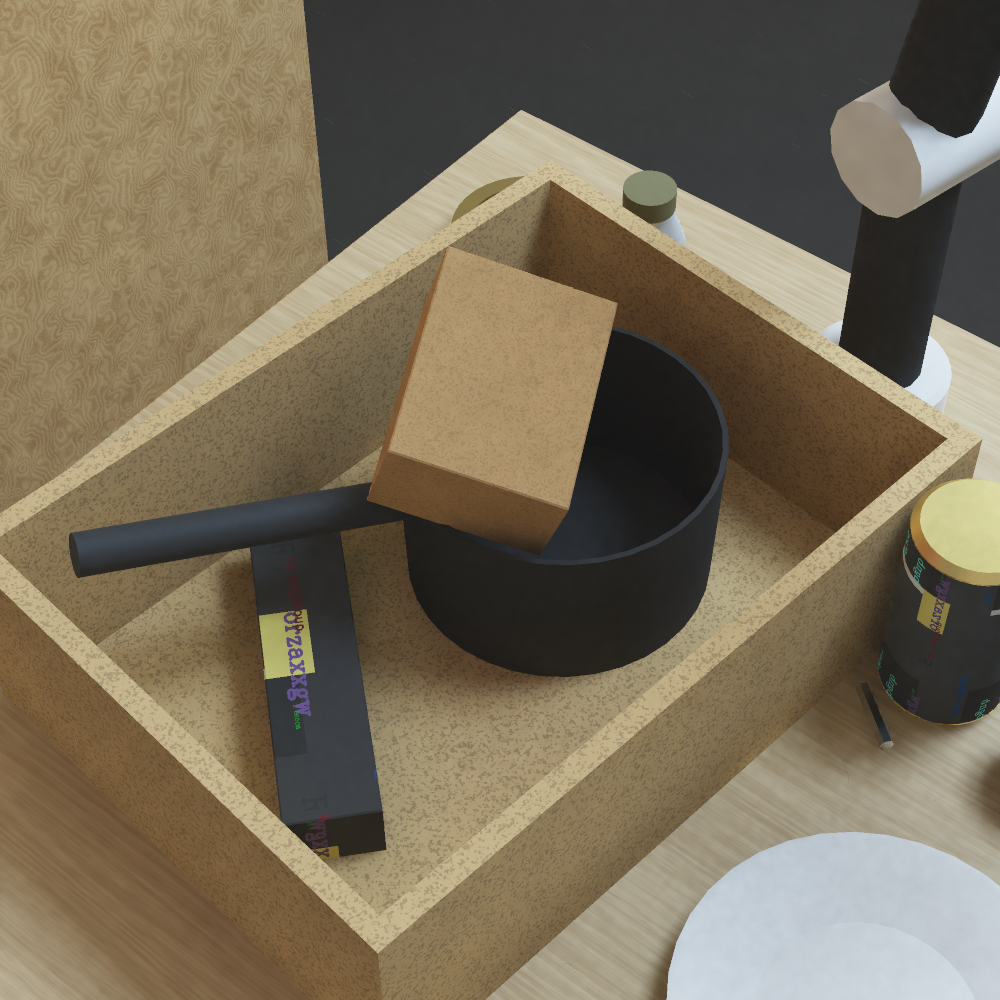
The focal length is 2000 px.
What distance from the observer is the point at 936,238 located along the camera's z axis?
3.418 feet

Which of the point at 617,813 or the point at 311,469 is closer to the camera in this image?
the point at 617,813

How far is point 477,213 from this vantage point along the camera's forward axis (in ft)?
3.599

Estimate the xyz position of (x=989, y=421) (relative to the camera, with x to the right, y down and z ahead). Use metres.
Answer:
(0.283, -0.045, 1.156)

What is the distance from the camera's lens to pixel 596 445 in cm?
113.6

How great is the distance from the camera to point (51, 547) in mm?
980

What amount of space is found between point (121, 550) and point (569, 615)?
222 millimetres

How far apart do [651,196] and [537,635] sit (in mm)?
263

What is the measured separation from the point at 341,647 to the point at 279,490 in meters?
0.126

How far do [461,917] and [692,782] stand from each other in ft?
0.532

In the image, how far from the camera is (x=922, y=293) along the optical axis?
1070 millimetres

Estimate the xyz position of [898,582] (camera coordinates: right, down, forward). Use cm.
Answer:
(19.5, 4.0, 98.0)

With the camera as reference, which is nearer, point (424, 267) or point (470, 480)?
point (470, 480)

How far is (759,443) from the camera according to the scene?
43.52 inches

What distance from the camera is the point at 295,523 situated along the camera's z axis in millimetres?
973

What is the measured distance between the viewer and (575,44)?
2605mm

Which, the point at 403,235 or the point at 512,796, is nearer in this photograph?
the point at 512,796
